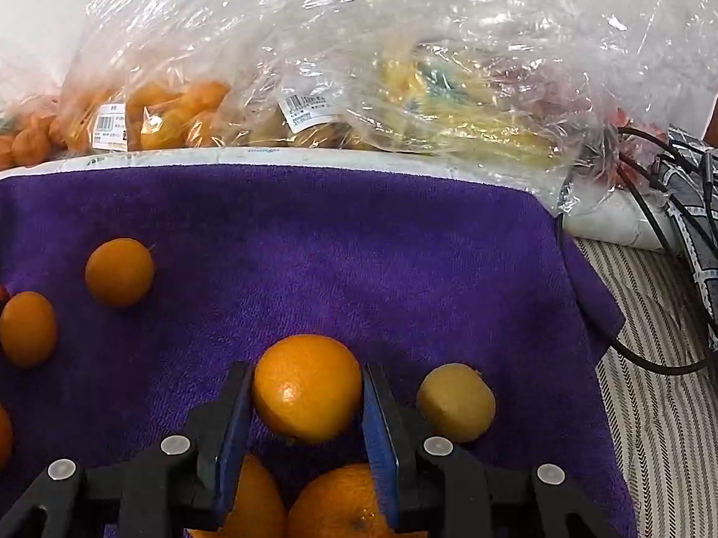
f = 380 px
1. Pick right or left: where is the orange @ [307, 387] relative to the yellow-green fruit @ [456, 402] in the photo?
1. left 2. right
1. left
2. Assuming the yellow-green fruit @ [456, 402] stays put, should the towel @ [300, 252] be carried down or up in the picture to reach it?
1. down 2. up
1. down
3. Someone wants to drag the towel @ [300, 252] to the yellow-green fruit @ [456, 402]. Do they drag it right or left in the picture?
1. right 2. left
1. right
4. would the towel @ [300, 252] travel farther from the camera or closer to it on its way to the orange @ [307, 387]?
1. closer 2. farther
1. closer
5. Is the orange @ [307, 387] narrow enough to be grasped by fingers that can open only to 0.014 meters?
1. Yes 2. No
2. No
